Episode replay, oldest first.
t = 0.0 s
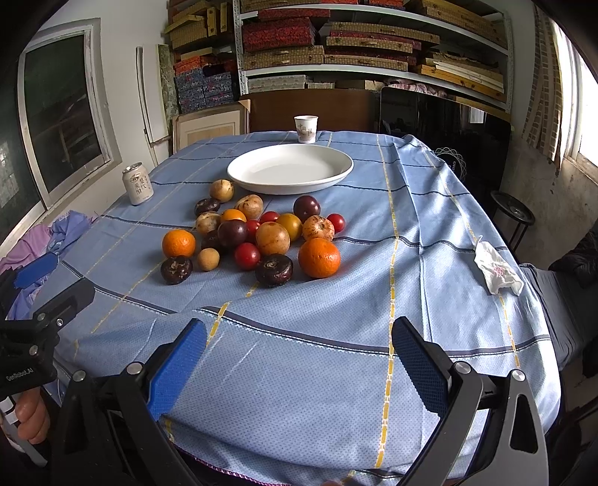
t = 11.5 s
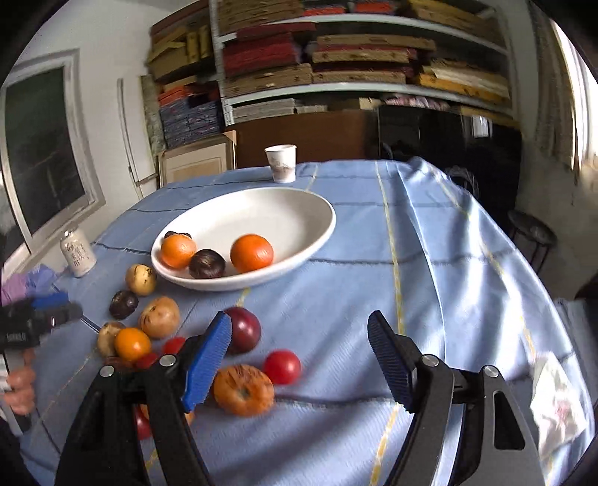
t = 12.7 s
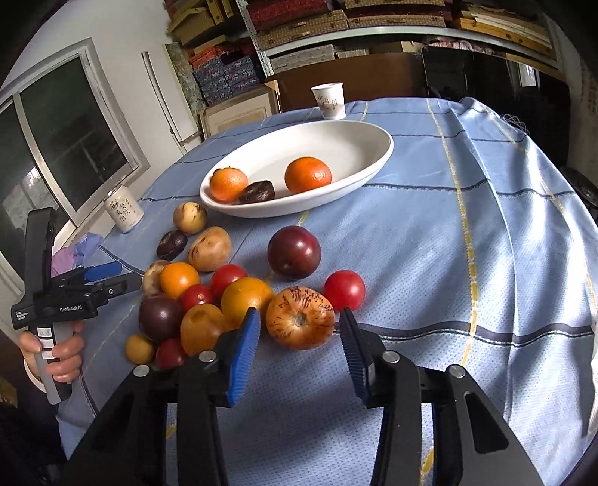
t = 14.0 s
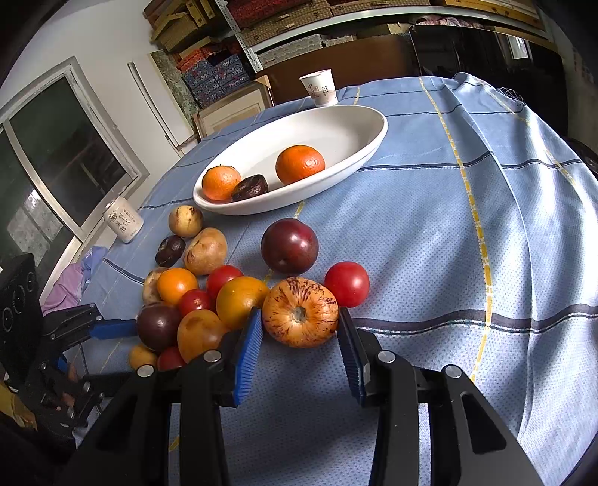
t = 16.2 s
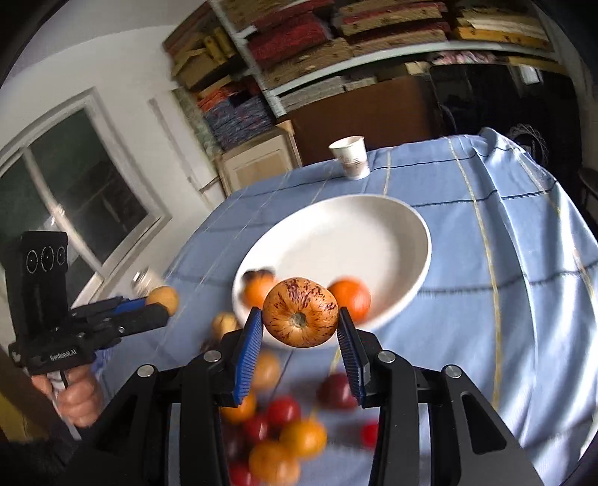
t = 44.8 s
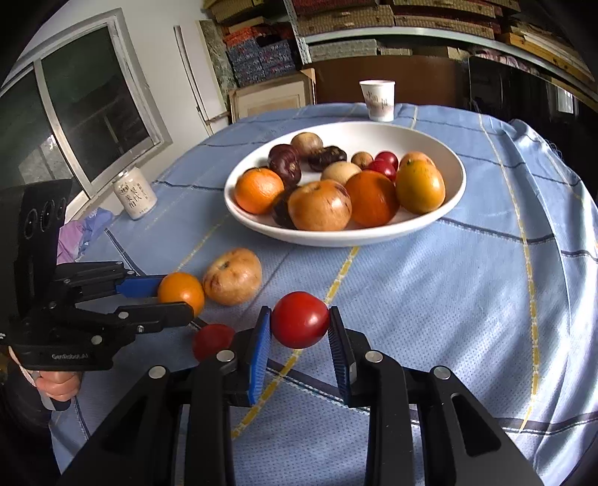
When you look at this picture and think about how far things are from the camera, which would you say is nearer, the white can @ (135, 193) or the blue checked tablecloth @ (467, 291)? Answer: The blue checked tablecloth.
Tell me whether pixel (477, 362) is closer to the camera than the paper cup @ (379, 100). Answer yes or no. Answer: Yes.
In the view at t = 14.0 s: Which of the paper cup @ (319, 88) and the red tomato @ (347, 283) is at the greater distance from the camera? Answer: The paper cup.
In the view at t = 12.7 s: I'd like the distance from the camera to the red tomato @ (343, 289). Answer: 13.8 centimetres.
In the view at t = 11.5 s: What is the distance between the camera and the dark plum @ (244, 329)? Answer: 16.6 centimetres.
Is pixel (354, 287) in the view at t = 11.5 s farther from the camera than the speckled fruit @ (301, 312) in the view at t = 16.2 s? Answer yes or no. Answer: Yes.
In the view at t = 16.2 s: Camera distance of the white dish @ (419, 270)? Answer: 20.7 centimetres.
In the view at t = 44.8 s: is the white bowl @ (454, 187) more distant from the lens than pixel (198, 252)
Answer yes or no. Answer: No.
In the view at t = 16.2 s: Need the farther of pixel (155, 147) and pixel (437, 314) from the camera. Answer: Pixel (155, 147).
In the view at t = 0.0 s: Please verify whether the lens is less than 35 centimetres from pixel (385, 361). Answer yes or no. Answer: Yes.
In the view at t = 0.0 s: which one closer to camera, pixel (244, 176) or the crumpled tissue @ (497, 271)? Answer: The crumpled tissue @ (497, 271).
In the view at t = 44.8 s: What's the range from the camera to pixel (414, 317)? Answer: 13.3 centimetres.
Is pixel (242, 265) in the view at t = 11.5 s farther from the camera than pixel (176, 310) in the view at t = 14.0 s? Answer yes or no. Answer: Yes.
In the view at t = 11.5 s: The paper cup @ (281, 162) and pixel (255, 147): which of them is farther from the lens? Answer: Pixel (255, 147).
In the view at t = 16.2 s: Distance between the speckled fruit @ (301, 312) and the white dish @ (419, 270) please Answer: 15.0 centimetres.
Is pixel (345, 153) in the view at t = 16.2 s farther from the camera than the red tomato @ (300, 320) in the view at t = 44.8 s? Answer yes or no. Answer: Yes.
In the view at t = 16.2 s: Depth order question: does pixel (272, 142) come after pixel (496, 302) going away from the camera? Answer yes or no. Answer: Yes.
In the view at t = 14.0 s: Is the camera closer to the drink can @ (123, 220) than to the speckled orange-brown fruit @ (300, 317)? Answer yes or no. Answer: No.
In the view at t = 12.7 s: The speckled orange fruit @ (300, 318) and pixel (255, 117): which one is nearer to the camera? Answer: The speckled orange fruit @ (300, 318).
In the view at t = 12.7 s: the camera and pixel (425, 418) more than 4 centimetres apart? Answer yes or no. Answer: Yes.
